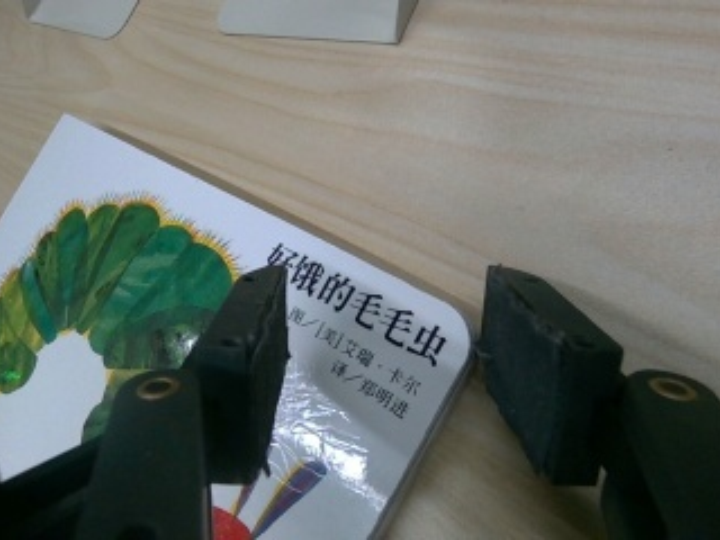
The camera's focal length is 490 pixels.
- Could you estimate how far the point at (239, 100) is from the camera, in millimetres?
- 170 millimetres.
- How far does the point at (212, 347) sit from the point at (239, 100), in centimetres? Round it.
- 12 centimetres.
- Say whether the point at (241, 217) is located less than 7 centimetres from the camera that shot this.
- No.
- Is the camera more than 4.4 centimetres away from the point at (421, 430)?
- Yes.
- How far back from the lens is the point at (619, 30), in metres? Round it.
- 0.12 metres.
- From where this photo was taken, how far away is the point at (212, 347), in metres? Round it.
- 0.07 metres.
